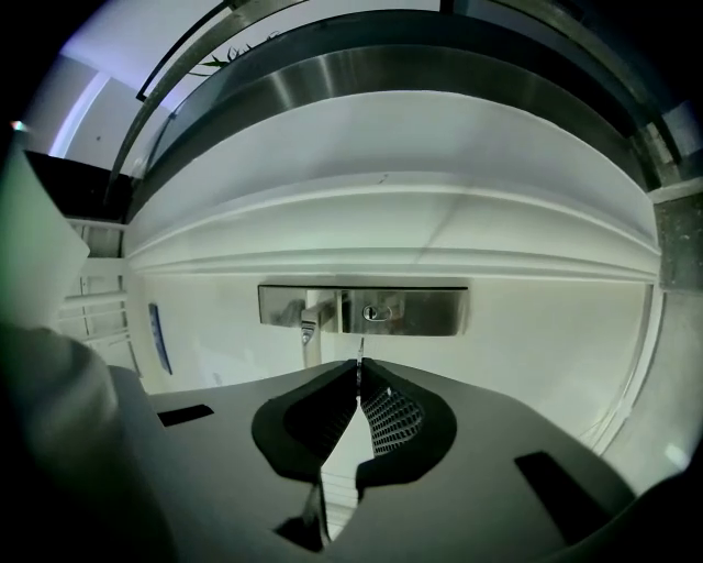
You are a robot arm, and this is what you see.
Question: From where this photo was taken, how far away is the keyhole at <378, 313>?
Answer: 22.3 centimetres

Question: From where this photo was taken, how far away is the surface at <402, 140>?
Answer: 17.1 centimetres

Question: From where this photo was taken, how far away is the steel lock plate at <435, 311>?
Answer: 20.7 centimetres

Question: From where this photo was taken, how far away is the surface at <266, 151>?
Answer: 21.6 centimetres

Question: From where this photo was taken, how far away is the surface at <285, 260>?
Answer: 22.0 centimetres

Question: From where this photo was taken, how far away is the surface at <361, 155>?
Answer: 18.2 centimetres

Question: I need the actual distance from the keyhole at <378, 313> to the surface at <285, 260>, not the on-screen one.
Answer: 15.0 centimetres

